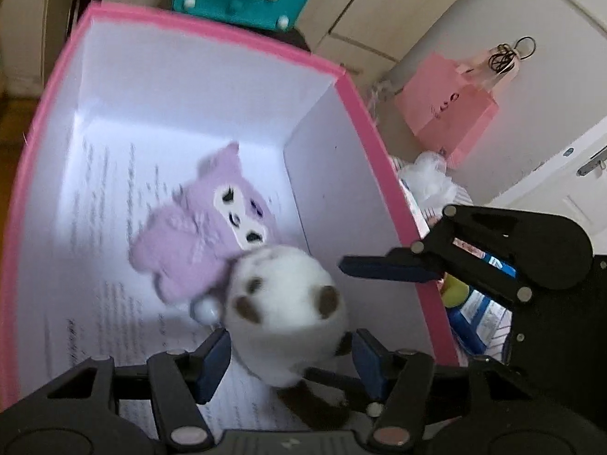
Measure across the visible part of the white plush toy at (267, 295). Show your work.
Actual span ≈ 7.6 cm
Edge pixels: (240, 259), (318, 362)
Span in the image = sqrt((318 - 240)^2 + (362 - 259)^2) = 129 px
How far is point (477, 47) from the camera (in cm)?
84.2
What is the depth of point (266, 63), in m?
0.232
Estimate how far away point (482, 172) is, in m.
0.874
